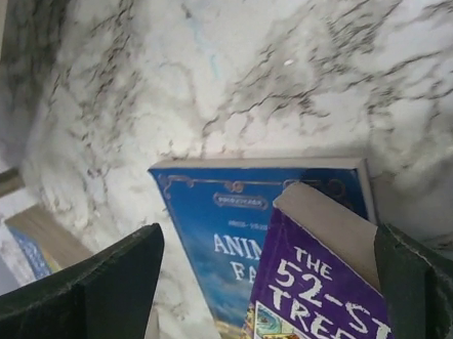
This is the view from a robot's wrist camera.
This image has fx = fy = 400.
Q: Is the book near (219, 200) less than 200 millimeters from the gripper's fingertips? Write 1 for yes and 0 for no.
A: 1
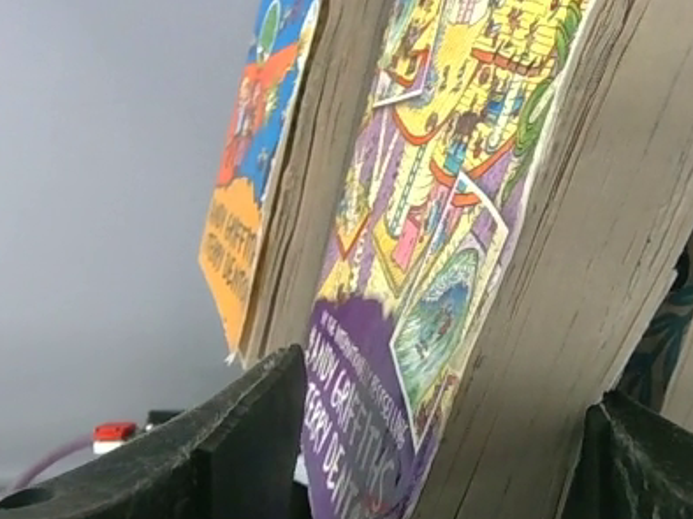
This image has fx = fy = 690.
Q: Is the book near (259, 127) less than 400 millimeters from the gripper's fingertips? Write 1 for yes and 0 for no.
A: 1
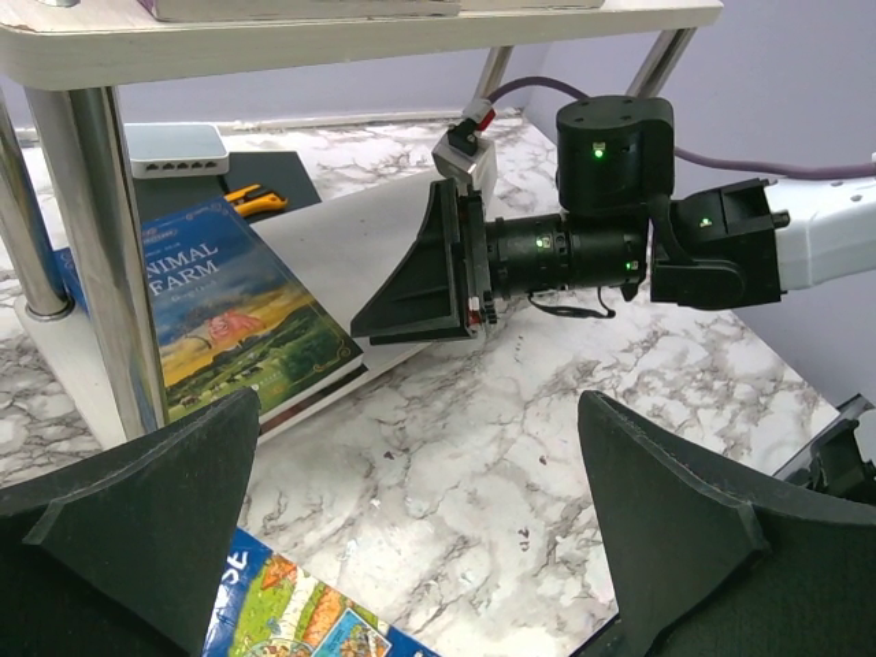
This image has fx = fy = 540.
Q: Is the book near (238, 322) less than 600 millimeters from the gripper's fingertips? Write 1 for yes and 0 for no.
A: 1
